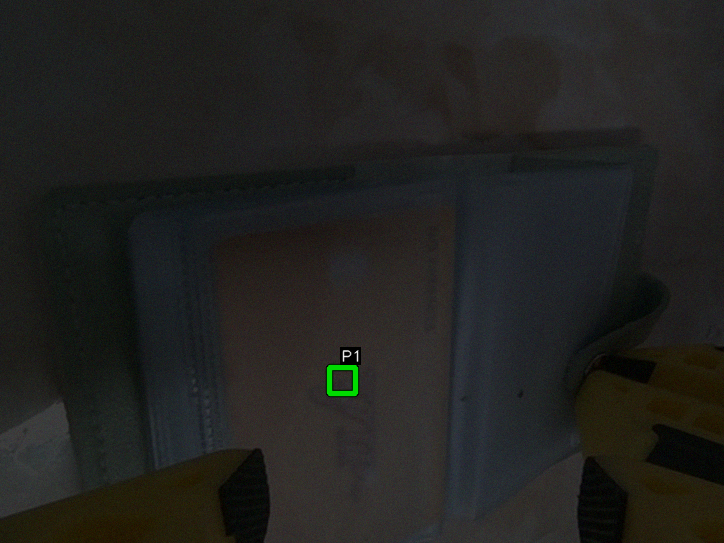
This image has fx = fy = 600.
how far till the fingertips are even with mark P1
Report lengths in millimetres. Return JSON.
{"value_mm": 35}

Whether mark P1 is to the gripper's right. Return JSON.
{"value": false}

